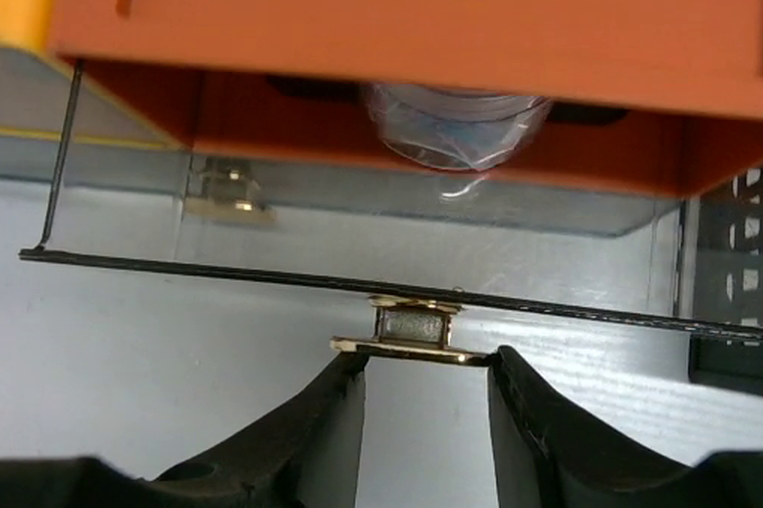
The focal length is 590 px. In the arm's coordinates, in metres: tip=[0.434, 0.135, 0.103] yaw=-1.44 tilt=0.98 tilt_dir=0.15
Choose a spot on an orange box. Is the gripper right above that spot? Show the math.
Orange box: pixel (691, 17)
Going straight down, the gripper lands at: (423, 360)
Error right in the image ≈ 0.057 m
Error up in the image ≈ 0.069 m
Image right, in the arm's axes = (cos(yaw), sin(yaw)) = (cos(-1.44), sin(-1.44)) = (0.130, -0.991)
Image up, in the arm's axes = (-sin(yaw), cos(yaw)) = (0.991, 0.130)
Move = error right × image right + error up × image up = 0.057 × (0.130, -0.991) + 0.069 × (0.991, 0.130) = (0.076, -0.048) m
New position = tip + move = (0.434, 0.135) + (0.076, -0.048) = (0.510, 0.087) m
Length of the move = √(0.076² + (-0.048)²) = 0.090 m
Lined up (within 0.02 m)? 0.090 ≥ 0.02, so no
